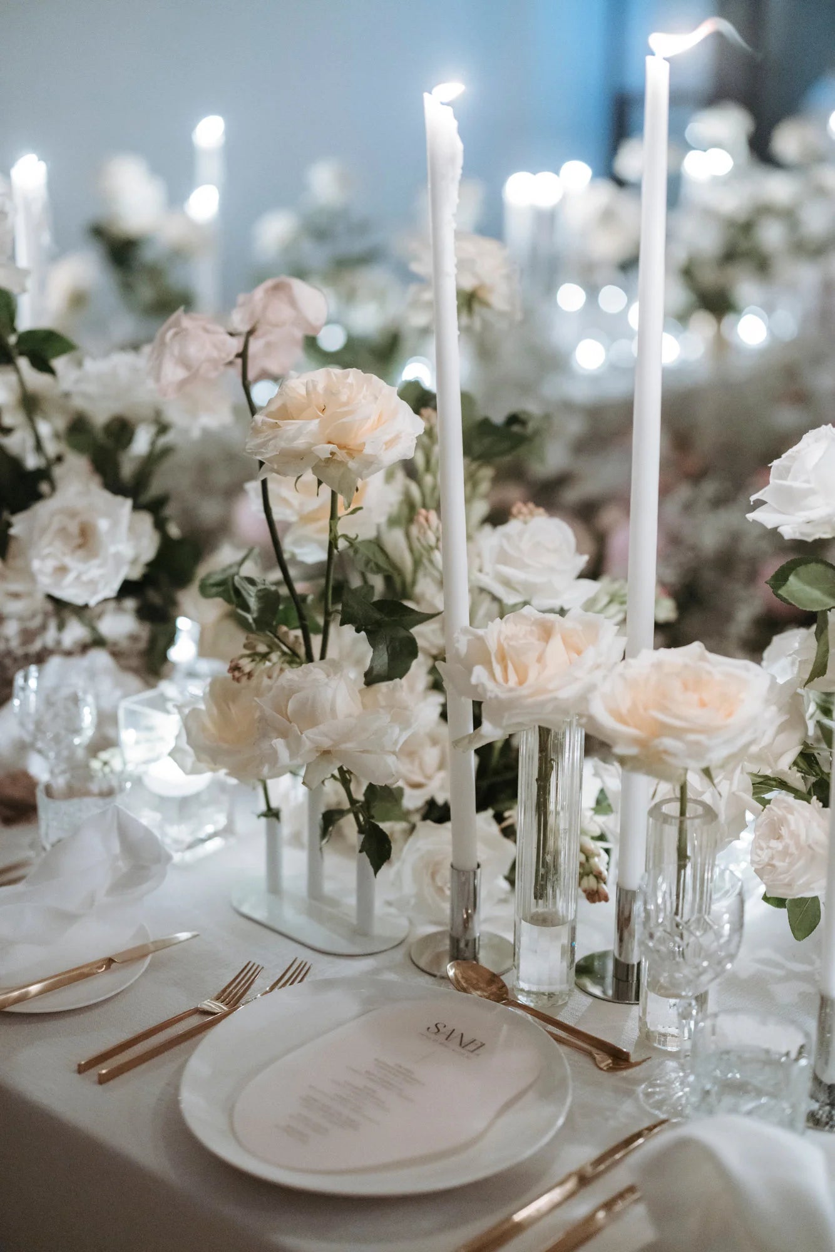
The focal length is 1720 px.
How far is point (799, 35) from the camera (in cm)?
134.4
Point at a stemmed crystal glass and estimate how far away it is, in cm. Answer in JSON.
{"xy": [686, 966], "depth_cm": 105.3}
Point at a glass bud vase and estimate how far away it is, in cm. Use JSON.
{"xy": [548, 862], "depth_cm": 115.9}
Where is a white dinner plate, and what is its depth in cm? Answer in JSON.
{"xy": [312, 1023], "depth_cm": 111.7}
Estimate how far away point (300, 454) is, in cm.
110.0
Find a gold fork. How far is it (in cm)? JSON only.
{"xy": [201, 1026], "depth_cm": 114.0}
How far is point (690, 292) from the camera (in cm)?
142.1
